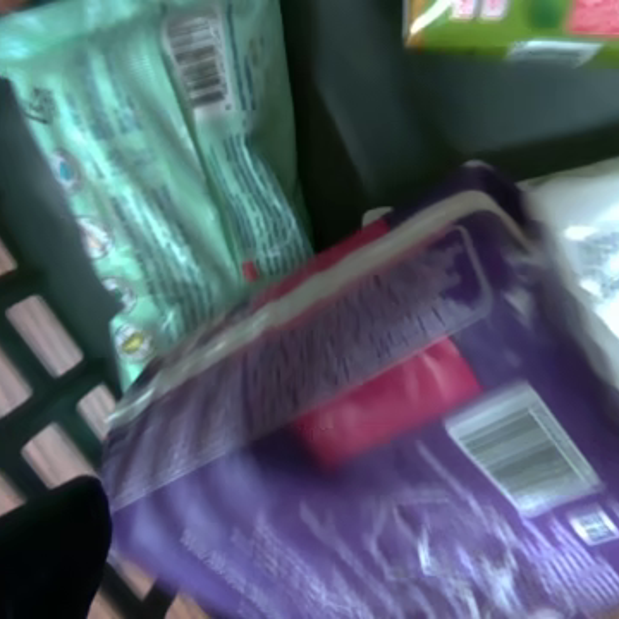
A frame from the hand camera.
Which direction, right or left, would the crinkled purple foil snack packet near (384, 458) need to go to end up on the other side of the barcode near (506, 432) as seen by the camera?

Right.

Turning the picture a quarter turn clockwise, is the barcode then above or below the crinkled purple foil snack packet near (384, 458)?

Below.

